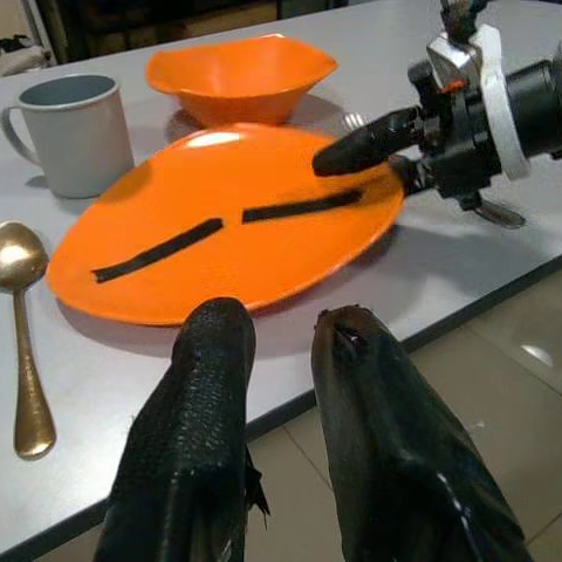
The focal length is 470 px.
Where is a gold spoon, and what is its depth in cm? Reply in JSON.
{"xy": [16, 258], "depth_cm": 30.9}
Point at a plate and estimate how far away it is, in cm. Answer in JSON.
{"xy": [232, 196], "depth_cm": 37.1}
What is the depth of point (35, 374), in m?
0.256
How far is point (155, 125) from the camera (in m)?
0.514
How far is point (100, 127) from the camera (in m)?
0.365
